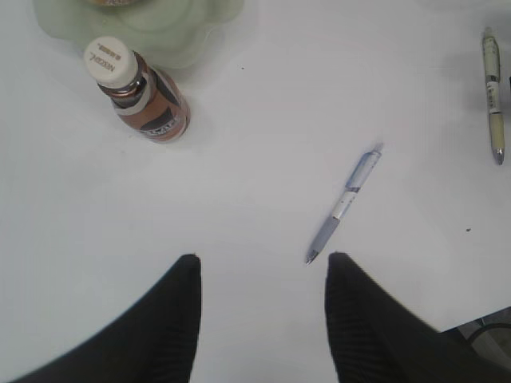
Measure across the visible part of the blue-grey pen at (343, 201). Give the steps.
Real size ≈ 14.4 cm
Edges: (306, 262), (377, 146)
Apparent size = √((377 - 306)² + (262 - 146)²) = 136 px
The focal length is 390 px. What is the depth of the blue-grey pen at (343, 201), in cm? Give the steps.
Distance from the camera = focal length · real size / apparent size = 390 · 14.4 / 136 = 41.3 cm
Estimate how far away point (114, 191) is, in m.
0.419
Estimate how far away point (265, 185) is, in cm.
41.9
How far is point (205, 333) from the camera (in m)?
0.406
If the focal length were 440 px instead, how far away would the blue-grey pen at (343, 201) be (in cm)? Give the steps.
Distance from the camera = focal length · real size / apparent size = 440 · 14.4 / 136 = 46.6 cm
